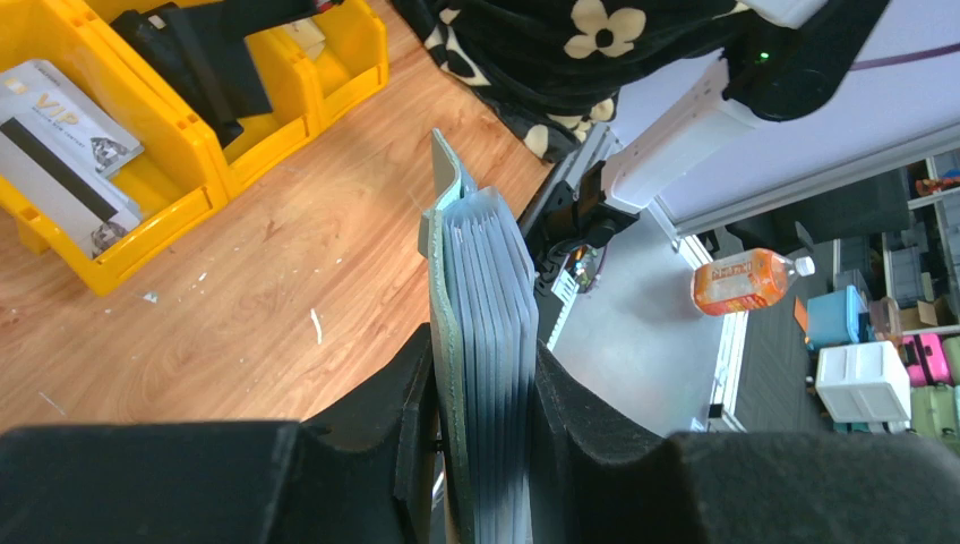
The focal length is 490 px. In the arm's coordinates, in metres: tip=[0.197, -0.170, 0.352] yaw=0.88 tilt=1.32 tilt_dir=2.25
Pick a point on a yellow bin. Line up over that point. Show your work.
Yellow bin: pixel (171, 178)
Spot straight below the gripper: (237, 414)
Gap right in the image: about -0.090 m
Gap up in the image: about 0.184 m
Image right, in the arm's axes = (cos(yaw), sin(yaw)) = (cos(0.88), sin(0.88)) = (0.637, 0.771)
Image up, in the arm's axes = (-sin(yaw), cos(yaw)) = (-0.771, 0.637)
Move = gap right * image right + gap up * image up = -0.090 * (0.637, 0.771) + 0.184 * (-0.771, 0.637) = (-0.199, 0.048) m
Target = tip + move = (0.197, -0.170) + (-0.199, 0.048) = (-0.002, -0.122) m
Length of the move = sqrt((-0.199)^2 + 0.048^2) = 0.205 m
Lined up to begin with (within 0.02 m)? 0.205 >= 0.02, so no
